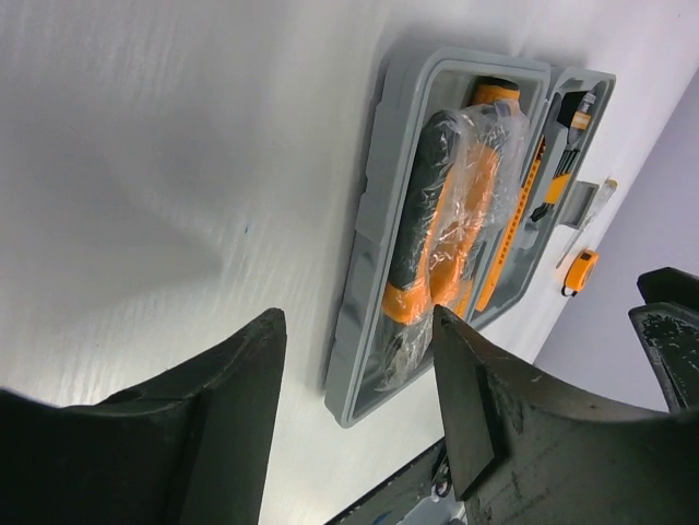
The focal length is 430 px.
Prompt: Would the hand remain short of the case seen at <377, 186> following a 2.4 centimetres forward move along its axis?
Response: Yes.

